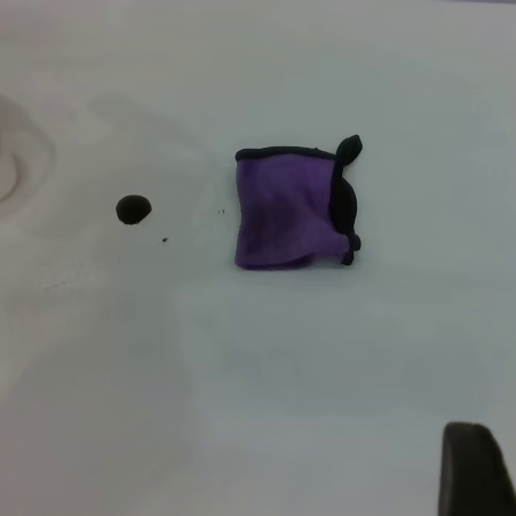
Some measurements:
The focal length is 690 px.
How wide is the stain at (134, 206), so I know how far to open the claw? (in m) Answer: 0.029 metres
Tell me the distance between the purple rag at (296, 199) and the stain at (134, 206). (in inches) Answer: 5.7 inches
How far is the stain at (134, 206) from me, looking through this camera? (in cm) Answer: 60.4 centimetres
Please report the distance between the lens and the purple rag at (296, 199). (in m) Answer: 0.576 metres
